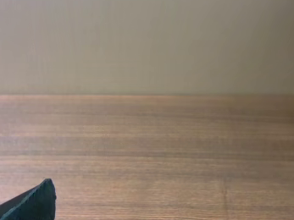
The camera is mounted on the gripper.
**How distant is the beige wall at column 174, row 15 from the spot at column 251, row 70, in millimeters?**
208

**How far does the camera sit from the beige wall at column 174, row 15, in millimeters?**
552

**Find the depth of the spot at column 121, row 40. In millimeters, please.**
592

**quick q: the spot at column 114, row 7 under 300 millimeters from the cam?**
Nope.

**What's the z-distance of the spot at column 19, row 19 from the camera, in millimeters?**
598

